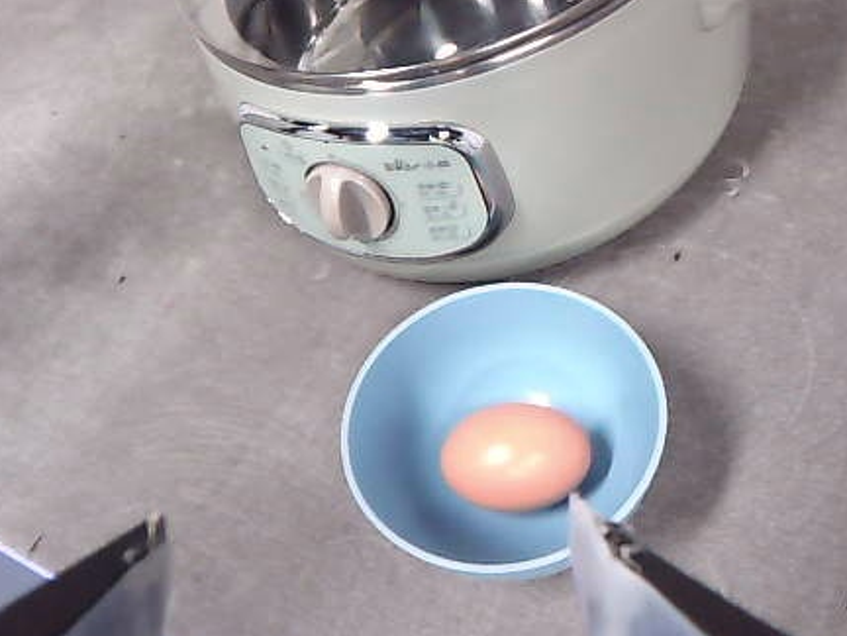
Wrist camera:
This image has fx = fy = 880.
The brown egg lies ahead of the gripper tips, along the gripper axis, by 18.4 centimetres.
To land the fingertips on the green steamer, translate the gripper 8.8 centimetres to the right, 2.3 centimetres up and 24.1 centimetres forward.
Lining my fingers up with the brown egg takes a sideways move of 5.4 centimetres to the right.
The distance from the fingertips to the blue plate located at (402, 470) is 22.6 centimetres.
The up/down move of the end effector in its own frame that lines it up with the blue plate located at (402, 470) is 9.6 centimetres down.
